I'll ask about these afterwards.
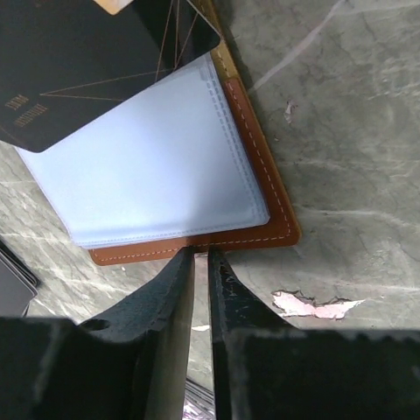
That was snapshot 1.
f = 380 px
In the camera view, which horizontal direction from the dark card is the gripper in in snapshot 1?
right
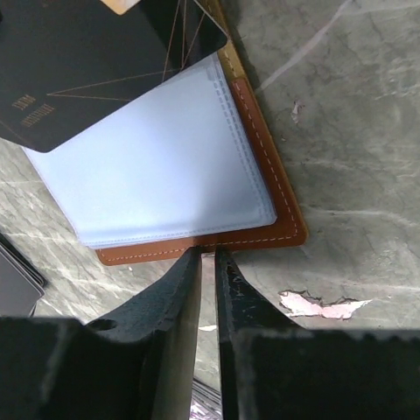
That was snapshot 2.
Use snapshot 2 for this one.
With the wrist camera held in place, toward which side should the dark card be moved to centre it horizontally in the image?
right
